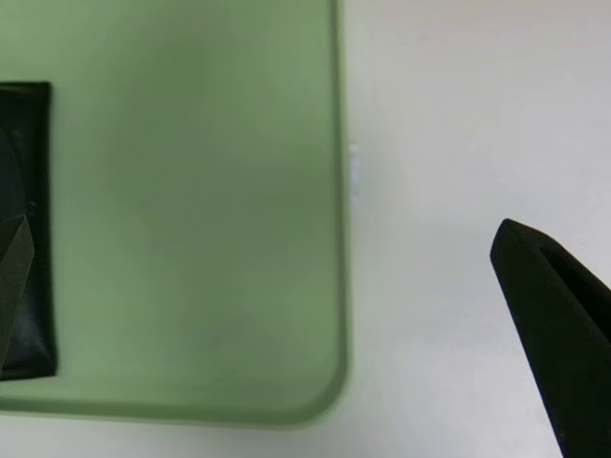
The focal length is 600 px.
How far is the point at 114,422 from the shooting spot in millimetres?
312

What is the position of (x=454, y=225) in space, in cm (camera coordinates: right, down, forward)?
(6.8, -0.1, 29.6)

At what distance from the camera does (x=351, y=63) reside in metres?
0.306

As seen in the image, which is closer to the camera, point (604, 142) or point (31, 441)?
point (604, 142)

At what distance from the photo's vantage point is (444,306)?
294 mm

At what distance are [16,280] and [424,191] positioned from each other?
0.225 m

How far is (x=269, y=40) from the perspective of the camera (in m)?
0.309

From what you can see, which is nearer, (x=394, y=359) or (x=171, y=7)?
(x=394, y=359)

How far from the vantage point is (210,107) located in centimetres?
31.2

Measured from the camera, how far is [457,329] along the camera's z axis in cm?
29.3

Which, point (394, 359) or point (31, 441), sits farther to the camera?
point (31, 441)

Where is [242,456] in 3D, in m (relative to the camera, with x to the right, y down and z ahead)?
(-0.033, 0.118, 0.302)

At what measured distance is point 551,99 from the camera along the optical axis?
294mm

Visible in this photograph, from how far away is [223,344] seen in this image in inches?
12.00

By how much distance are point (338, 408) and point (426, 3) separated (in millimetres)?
199

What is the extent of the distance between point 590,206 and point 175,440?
229 mm

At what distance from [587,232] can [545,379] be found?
0.205 meters

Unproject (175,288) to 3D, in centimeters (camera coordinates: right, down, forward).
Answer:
(-6.9, 3.1, 31.0)

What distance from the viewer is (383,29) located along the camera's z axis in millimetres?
305

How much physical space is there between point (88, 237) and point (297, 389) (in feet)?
0.455

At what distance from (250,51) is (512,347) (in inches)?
7.50
